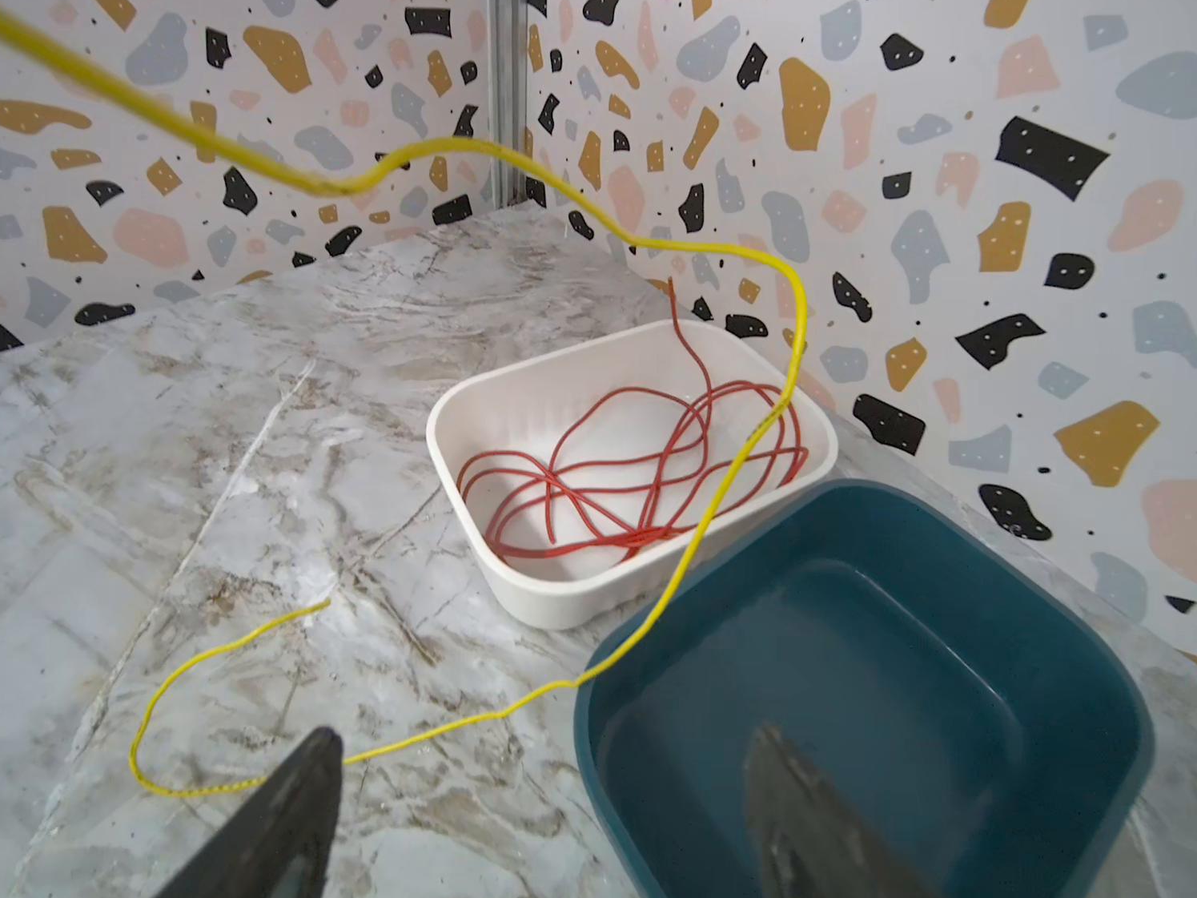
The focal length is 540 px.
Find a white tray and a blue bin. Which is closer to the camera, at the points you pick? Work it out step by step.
White tray: at (538, 593), depth ≈ 26.1 cm
Blue bin: at (870, 511), depth ≈ 31.9 cm
Compare the depths: 26.1 < 31.9
Closer to the camera: white tray
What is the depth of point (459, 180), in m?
0.70
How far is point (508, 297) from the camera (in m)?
0.55
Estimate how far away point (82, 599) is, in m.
0.32
